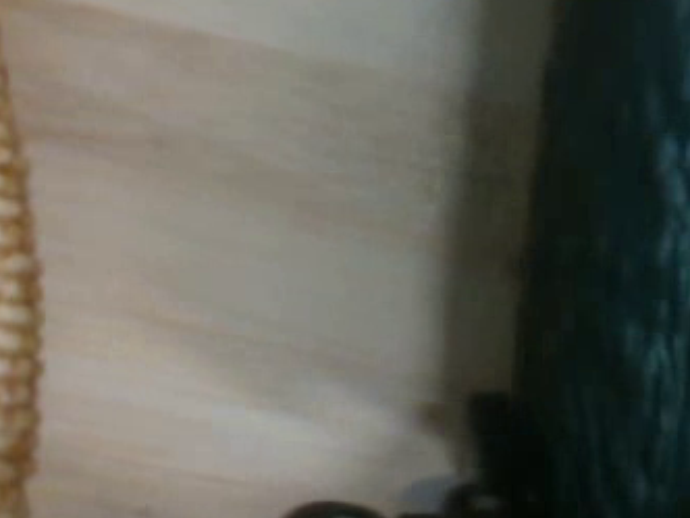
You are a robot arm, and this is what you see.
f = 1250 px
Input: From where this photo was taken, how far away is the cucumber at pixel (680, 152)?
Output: I'd estimate 15.3 cm.
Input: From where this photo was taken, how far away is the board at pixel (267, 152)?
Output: I'd estimate 21.3 cm.
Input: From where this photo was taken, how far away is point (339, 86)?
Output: I'd estimate 21.3 cm.
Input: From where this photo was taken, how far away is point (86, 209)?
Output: I'd estimate 21.2 cm.
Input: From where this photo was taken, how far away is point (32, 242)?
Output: I'd estimate 14.0 cm.
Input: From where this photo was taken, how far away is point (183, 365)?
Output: I'd estimate 21.3 cm.
